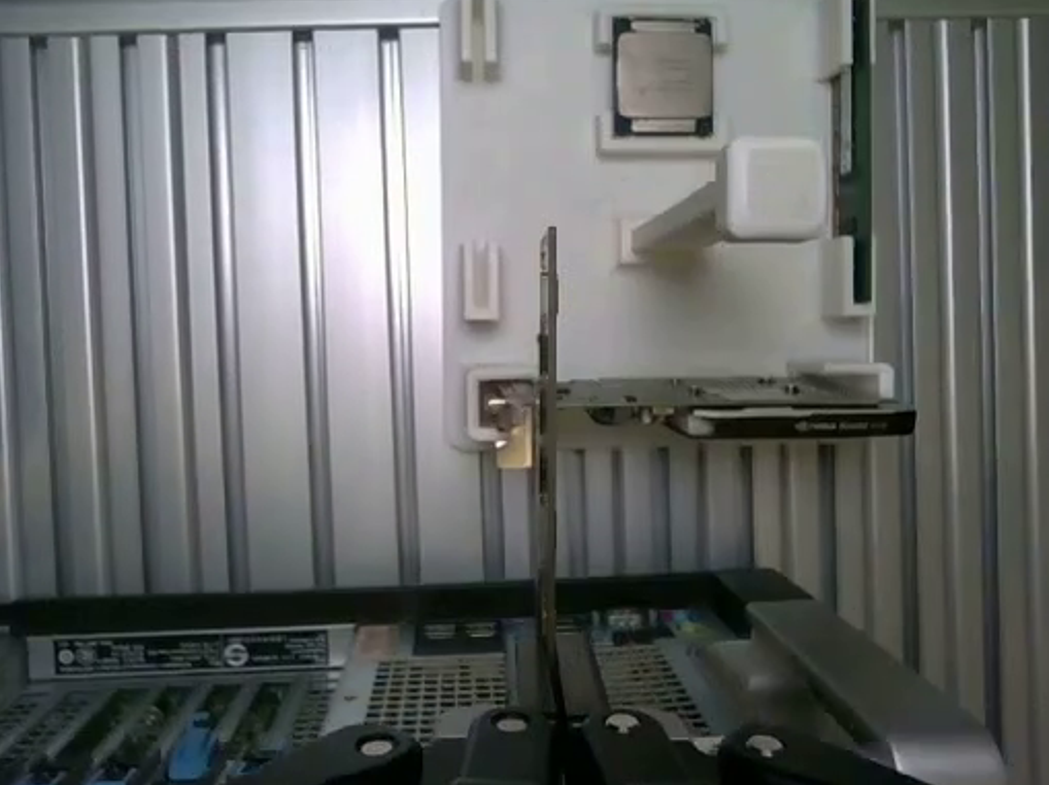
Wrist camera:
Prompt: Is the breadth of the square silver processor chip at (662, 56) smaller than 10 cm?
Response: Yes.

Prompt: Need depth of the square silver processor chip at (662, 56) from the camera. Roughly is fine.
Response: 35 cm from the camera.

